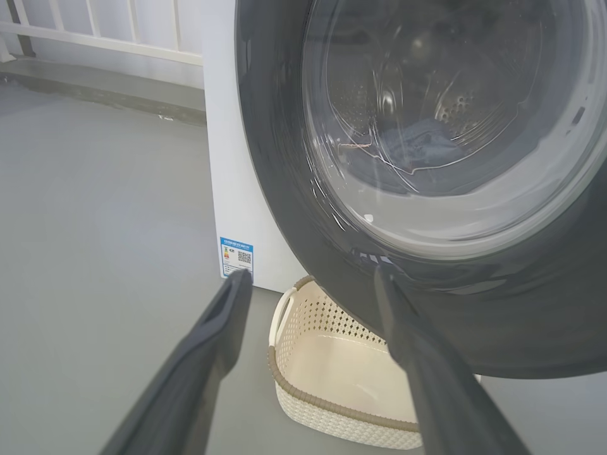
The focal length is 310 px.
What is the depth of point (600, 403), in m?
0.528
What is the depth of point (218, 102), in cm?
41.8
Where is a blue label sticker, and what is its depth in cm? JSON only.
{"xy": [236, 250], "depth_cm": 56.1}
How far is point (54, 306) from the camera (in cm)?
52.9
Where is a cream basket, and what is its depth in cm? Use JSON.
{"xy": [340, 380], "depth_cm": 52.3}
